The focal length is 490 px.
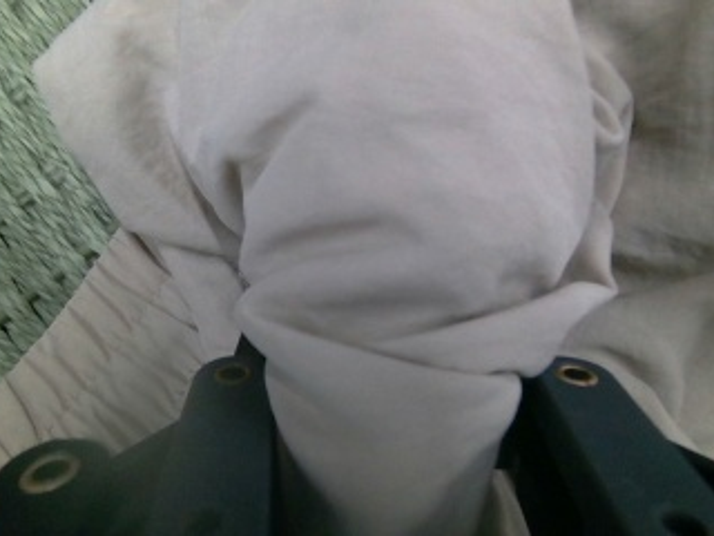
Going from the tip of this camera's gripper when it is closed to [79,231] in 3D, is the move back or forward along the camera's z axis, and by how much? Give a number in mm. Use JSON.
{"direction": "forward", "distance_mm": 22}

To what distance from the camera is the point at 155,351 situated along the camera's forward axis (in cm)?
12.0

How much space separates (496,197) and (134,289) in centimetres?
9.5

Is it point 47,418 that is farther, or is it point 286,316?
point 47,418

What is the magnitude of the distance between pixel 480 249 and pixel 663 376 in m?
0.10

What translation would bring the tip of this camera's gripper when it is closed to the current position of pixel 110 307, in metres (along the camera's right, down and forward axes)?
(-0.066, 0.004, 0.007)

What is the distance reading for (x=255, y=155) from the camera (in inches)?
2.88

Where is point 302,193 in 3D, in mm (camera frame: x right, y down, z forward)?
(-8, -10, 66)

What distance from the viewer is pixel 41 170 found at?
135 millimetres

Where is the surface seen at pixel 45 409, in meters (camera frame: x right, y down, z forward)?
(-0.077, 0.035, 0.116)

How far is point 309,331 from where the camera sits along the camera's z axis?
0.221 feet

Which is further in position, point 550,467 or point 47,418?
point 47,418

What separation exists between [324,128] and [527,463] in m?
0.06

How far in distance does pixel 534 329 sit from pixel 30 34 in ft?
0.52

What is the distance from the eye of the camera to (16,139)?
134mm

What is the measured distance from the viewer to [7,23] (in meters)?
0.14

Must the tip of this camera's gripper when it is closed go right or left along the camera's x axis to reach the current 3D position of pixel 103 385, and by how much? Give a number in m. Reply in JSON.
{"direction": "left", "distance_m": 0.066}

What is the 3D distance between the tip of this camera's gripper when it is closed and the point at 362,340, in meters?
0.05

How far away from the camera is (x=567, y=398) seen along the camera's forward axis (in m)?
0.07

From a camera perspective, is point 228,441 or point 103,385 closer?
point 228,441

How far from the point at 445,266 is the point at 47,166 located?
0.416ft

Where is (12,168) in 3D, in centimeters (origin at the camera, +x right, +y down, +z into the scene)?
(-10.0, -2.9, 13.4)

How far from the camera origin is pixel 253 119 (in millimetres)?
71

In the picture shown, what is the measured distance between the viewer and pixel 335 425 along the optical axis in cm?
6.5

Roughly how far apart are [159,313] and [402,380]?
0.08m
